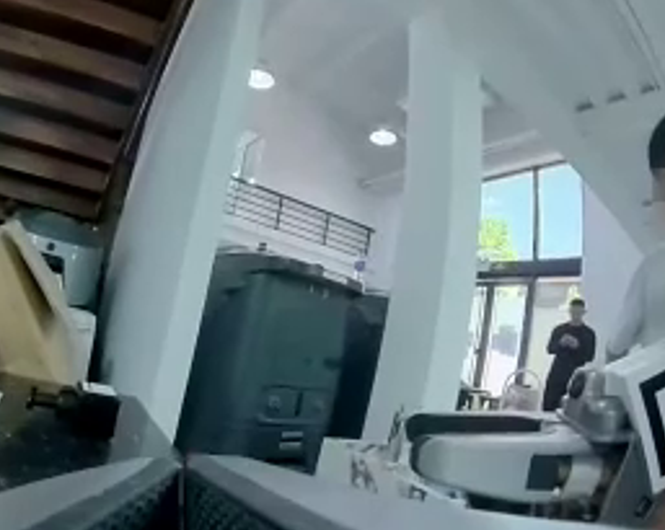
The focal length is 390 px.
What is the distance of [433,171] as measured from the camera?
163.6 centimetres

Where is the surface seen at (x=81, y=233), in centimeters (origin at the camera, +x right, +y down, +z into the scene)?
(-117.8, -16.0, 159.8)

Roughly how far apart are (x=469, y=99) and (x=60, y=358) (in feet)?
5.966

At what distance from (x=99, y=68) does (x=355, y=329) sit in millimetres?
1860

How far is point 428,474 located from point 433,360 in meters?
1.267

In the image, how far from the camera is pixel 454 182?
1.564 meters

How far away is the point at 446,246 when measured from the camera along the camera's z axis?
1508 mm

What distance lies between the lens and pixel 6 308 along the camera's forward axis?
60.0 cm

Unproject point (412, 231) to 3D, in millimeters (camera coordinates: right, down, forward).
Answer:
(321, -133, 1647)

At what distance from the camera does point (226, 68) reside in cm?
122.0

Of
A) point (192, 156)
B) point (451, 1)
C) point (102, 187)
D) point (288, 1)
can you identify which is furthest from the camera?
point (288, 1)

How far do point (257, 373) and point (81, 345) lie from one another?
0.661 m

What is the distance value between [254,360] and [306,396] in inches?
10.21

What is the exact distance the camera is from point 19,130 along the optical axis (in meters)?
1.762

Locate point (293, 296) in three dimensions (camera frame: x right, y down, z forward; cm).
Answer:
(-13.1, 10.8, 138.1)

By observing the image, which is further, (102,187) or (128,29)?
(102,187)

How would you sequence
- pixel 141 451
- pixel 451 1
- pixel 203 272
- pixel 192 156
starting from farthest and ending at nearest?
pixel 451 1, pixel 192 156, pixel 203 272, pixel 141 451

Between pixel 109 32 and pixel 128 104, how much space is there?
492 millimetres

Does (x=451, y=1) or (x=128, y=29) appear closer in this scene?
(x=128, y=29)

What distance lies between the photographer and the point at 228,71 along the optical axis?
1225 millimetres

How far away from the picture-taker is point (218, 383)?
1270 mm

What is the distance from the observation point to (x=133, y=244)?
6.100 feet

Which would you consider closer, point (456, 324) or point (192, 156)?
point (192, 156)
